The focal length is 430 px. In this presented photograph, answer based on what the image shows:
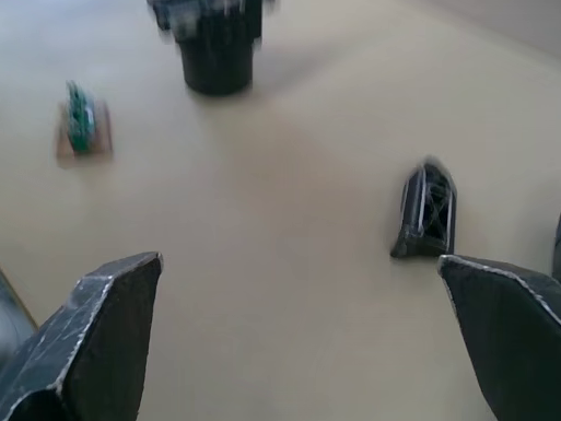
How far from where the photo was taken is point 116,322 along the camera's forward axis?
7.2 centimetres

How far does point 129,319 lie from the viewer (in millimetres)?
79

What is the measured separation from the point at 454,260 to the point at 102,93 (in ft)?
0.92

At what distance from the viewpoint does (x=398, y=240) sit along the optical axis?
0.21 m

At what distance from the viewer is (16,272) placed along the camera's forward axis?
21.2 cm

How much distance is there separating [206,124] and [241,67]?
46 mm

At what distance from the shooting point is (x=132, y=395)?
0.08 metres

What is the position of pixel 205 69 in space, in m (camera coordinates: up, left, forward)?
(0.093, 0.050, 0.282)

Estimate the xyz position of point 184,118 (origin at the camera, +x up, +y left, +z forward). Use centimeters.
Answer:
(6.2, 6.5, 28.8)

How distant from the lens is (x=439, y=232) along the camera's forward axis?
8.35 inches

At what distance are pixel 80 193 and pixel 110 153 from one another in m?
0.03

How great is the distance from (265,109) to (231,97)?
0.03 m

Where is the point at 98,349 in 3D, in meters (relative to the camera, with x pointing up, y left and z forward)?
(-0.022, 0.028, 0.065)

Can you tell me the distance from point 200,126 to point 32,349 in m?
0.24

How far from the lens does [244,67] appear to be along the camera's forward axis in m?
0.29

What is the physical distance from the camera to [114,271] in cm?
8.0

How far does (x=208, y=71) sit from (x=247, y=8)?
0.05m

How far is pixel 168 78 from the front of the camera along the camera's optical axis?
31.8cm
